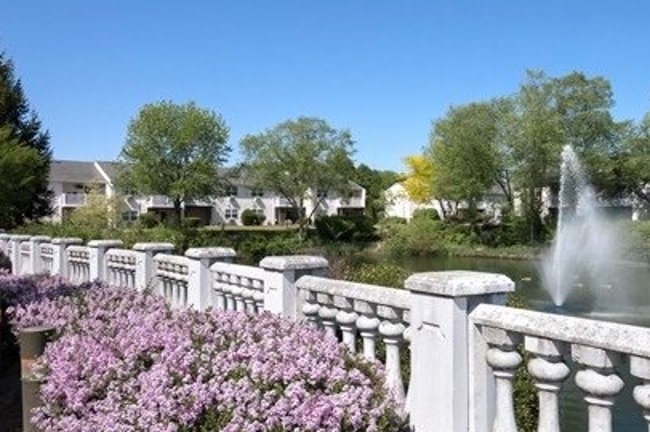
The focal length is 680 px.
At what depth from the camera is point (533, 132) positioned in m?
45.8

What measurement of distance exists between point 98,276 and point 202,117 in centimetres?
4720

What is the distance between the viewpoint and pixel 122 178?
2274 inches

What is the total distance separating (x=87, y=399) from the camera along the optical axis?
173 inches

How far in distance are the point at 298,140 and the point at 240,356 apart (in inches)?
2332

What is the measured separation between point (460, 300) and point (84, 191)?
70.6m

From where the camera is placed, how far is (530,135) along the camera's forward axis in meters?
46.0

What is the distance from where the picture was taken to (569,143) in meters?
46.5

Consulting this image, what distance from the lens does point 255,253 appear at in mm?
37240

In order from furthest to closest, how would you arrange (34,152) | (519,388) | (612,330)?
1. (34,152)
2. (519,388)
3. (612,330)

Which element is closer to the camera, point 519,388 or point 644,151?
point 519,388

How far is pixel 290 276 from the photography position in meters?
5.46

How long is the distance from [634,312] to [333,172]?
143 ft

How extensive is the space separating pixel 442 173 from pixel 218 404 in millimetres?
52171

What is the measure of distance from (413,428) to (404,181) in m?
70.9

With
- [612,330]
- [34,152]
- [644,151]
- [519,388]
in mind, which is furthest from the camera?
[644,151]

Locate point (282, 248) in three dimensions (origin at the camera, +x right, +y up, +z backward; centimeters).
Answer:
(-260, -205, -4245)

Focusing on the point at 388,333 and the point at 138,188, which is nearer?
the point at 388,333

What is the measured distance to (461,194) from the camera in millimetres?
53144

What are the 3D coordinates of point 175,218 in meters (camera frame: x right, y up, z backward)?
(-13.16, -0.23, -61.12)

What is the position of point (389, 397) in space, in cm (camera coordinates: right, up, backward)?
(35, -99, -366)

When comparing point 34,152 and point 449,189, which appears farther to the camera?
point 449,189

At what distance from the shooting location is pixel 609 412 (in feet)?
9.05
